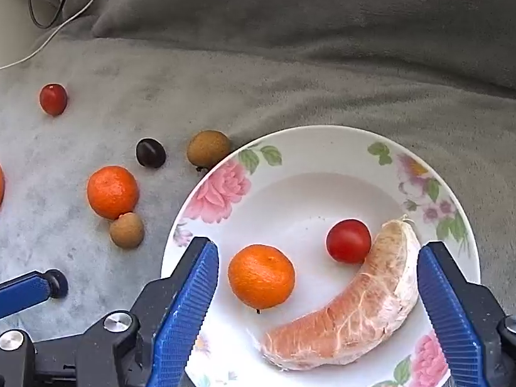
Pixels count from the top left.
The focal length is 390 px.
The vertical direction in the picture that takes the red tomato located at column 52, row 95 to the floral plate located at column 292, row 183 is down.
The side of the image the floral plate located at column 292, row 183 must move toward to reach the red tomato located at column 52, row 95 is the left.
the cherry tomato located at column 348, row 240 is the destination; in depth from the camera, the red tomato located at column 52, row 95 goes closer
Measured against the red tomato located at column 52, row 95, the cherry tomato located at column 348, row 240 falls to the right in the image.
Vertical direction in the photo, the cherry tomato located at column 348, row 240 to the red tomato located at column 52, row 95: up.
